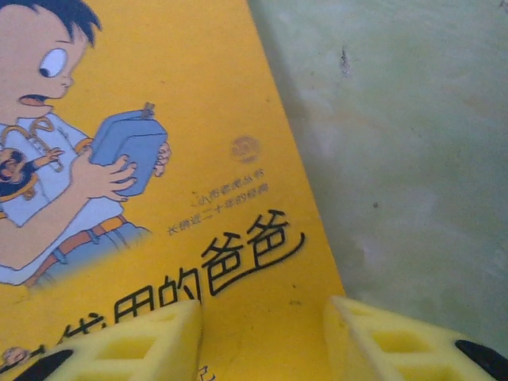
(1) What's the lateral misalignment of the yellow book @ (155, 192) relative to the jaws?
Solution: Left by 3.4 cm.
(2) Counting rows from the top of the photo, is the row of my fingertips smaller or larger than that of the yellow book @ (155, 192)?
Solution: Larger.
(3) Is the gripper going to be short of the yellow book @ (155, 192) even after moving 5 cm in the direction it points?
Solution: No.
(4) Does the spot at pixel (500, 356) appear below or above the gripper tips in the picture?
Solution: Below.
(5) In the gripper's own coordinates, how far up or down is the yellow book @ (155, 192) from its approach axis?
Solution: Up by 3.1 cm.
